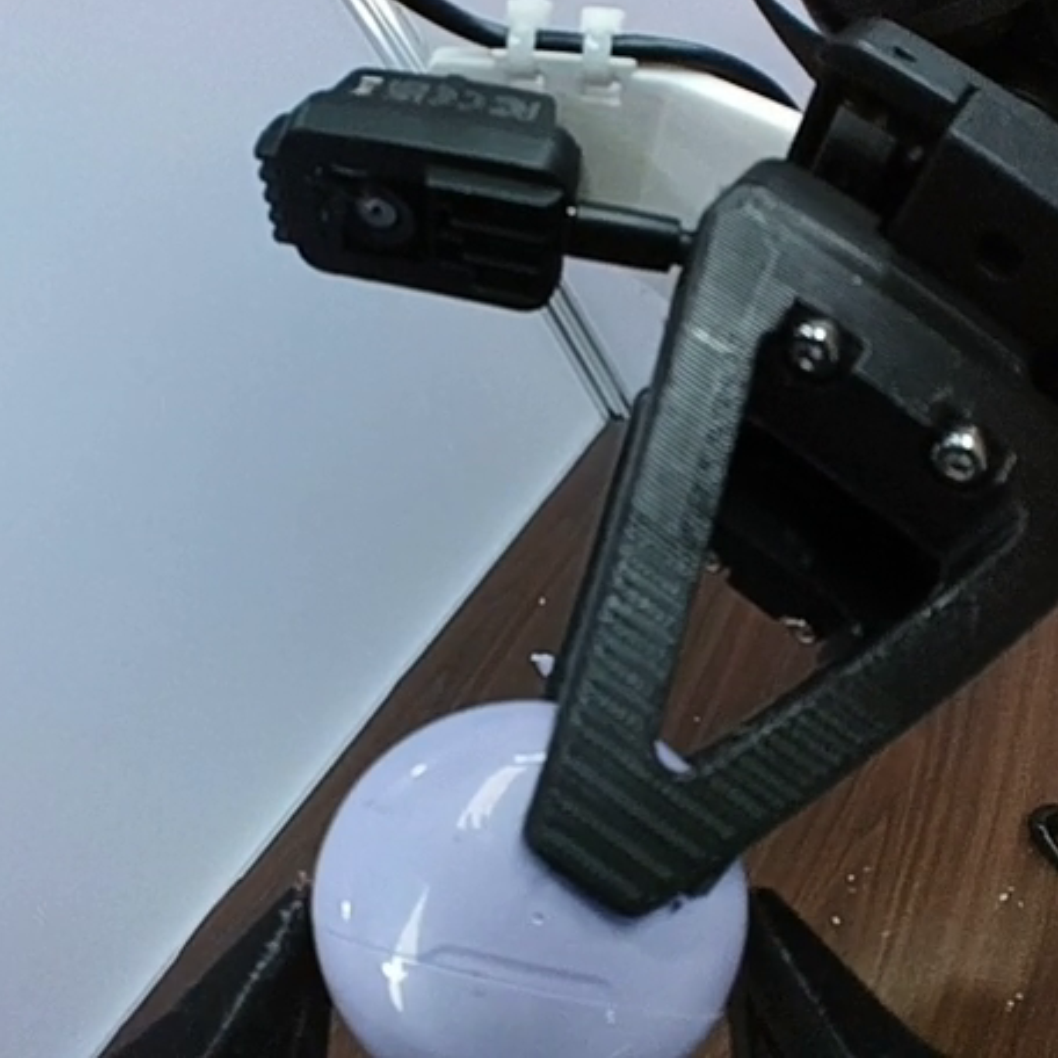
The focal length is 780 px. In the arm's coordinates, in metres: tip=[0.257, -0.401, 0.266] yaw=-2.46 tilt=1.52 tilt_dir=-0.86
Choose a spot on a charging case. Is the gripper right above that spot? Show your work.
Charging case: at (458, 922)
Going straight down, the gripper lands at: (530, 929)
Gap right in the image ~ 0.003 m
Gap up in the image ~ -0.013 m
Image right, in the arm's axes = (cos(yaw), sin(yaw)) = (cos(-2.46), sin(-2.46)) = (-0.777, -0.630)
Image up, in the arm's axes = (-sin(yaw), cos(yaw)) = (0.630, -0.777)
Move = gap right * image right + gap up * image up = 0.003 * (-0.777, -0.630) + (-0.013) * (0.630, -0.777) = (-0.011, 0.008) m
New position = tip + move = (0.257, -0.401) + (-0.011, 0.008) = (0.246, -0.393) m
Distance to move = sqrt((-0.011)**2 + 0.008**2) = 0.014 m
Lined up (within 0.02 m)? 0.014 < 0.02, so yes
